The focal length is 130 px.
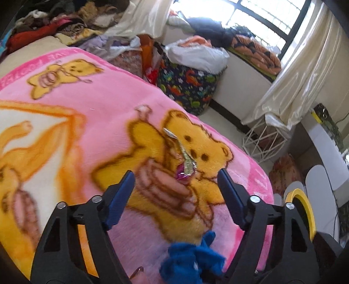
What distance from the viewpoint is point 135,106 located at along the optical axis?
212 mm

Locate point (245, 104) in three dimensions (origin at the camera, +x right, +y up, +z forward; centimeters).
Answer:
(72.7, 34.9, 120.4)

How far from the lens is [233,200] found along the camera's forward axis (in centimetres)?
7.8

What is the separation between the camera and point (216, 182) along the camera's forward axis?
0.200 m

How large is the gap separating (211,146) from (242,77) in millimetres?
1193

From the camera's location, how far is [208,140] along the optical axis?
0.811 ft

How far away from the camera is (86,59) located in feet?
1.007

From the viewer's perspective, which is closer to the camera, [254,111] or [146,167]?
[146,167]

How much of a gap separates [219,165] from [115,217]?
193 mm

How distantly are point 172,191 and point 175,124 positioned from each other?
111mm

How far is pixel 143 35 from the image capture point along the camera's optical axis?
1.025 metres

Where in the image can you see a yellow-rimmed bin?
(303, 207)

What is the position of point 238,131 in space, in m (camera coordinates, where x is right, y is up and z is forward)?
(0.698, 0.078, 1.353)

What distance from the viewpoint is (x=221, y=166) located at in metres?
0.224

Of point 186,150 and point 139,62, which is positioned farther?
point 139,62

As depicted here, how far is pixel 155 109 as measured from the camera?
224 mm

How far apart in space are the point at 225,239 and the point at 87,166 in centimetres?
19.9

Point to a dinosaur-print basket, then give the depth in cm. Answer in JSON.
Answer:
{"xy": [187, 87], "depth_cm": 95.9}

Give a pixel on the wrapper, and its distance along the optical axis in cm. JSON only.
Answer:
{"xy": [184, 162], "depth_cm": 16.6}

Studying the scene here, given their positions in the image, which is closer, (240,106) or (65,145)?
(65,145)
